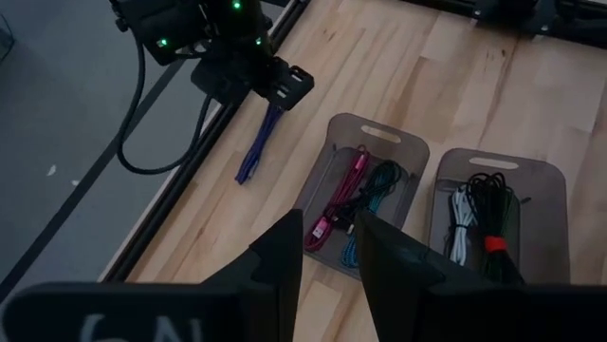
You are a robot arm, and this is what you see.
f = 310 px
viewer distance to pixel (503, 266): 0.374 m
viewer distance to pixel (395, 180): 0.446 m
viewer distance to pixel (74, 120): 1.794 m
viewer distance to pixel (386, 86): 0.533 m
